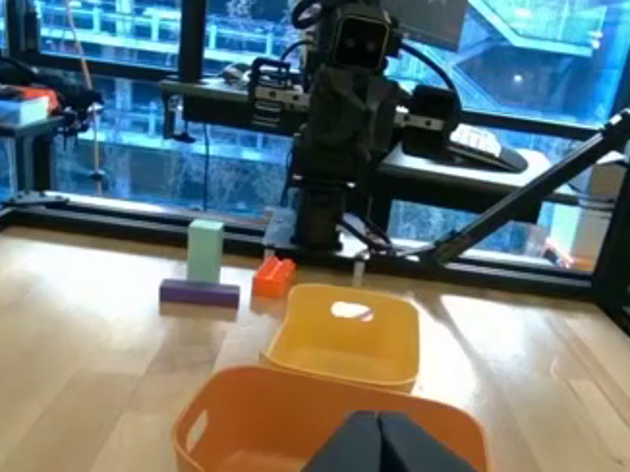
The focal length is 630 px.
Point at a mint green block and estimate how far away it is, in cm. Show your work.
Position in the image: (203, 229)
Opposite edges: (202, 280), (206, 220)
Apparent size = √((206 − 202)² + (280 − 220)²) = 60 px
Real size ≈ 6.0 cm
Depth = focal length × real size / apparent size = 630 × 6.0 / 60 = 63.0 cm
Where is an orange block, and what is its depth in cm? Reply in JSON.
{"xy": [271, 279], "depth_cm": 64.6}
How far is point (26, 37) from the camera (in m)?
3.232
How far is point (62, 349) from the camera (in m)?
0.490
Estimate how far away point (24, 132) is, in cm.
192.3
